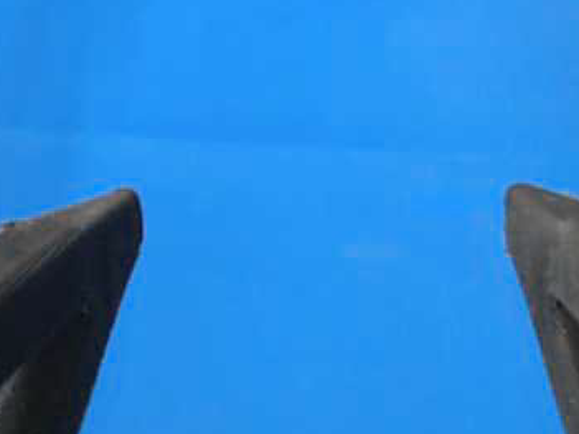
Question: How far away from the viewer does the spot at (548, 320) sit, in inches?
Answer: 5.6 in from the camera.

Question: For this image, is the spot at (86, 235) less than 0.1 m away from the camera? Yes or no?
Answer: No

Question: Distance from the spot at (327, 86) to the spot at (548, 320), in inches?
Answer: About 17.4 in, straight-line.

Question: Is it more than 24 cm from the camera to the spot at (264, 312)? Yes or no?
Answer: Yes

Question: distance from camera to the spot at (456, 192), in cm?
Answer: Roughly 52.8 cm from the viewpoint.

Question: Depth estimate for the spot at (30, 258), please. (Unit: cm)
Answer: About 11.8 cm.

